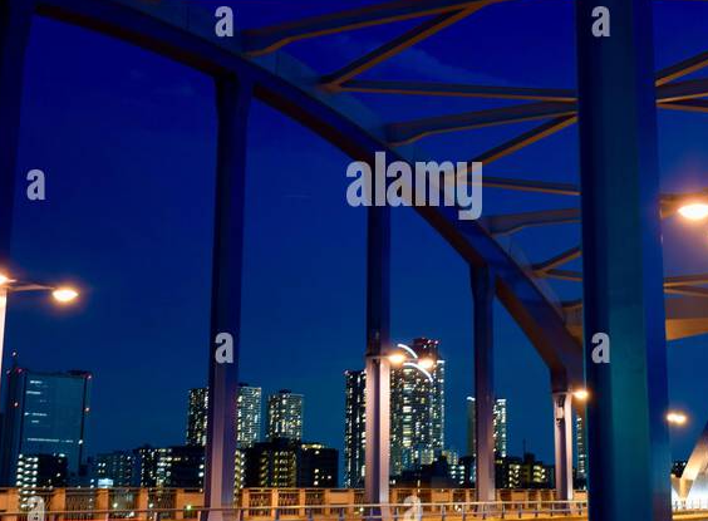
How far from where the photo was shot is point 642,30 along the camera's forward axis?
479 inches

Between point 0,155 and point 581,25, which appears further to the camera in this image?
point 0,155

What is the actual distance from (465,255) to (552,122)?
1807cm

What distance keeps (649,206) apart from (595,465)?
2.73m

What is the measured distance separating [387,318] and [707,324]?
28598 millimetres

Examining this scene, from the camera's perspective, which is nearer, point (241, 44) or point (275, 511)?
point (275, 511)

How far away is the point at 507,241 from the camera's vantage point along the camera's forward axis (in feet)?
196

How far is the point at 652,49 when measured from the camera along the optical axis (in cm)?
1252

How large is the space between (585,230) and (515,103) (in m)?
28.9

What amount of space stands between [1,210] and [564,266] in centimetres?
3793

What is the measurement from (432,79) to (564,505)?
22.3 metres

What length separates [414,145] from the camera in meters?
50.1

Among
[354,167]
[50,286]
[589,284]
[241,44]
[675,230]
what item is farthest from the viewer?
[675,230]

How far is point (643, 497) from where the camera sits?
1130 cm

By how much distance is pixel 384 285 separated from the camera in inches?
1890

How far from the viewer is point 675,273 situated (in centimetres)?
6914

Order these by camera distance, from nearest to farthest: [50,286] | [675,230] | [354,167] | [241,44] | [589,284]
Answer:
[589,284] < [50,286] < [241,44] < [354,167] < [675,230]

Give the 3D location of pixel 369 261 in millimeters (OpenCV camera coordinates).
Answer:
(685, 46, 47817)

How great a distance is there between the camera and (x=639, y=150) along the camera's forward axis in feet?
38.6

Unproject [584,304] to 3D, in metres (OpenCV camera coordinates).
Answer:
(2.30, 0.44, 11.36)

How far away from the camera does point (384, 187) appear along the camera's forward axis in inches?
1920

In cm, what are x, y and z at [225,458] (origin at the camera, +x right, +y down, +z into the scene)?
(-418, 649, 3812)
